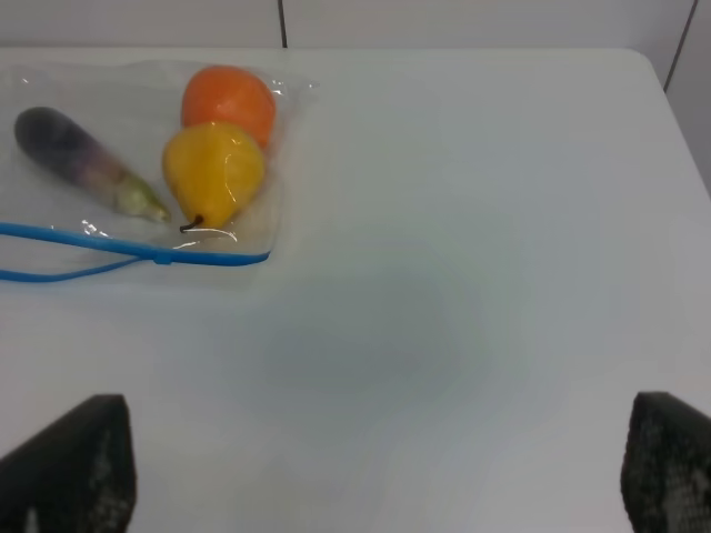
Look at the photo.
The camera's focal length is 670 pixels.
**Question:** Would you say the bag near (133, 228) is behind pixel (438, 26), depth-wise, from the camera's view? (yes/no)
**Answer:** no

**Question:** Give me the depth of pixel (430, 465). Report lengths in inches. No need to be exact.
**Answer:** 15 inches

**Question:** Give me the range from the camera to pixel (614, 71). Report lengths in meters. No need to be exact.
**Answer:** 0.65 meters

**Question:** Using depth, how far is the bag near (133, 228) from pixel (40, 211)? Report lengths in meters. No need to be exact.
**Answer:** 0.08 meters

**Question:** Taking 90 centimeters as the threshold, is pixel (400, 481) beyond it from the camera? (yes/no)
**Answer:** no

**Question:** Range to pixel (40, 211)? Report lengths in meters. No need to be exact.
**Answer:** 0.53 meters

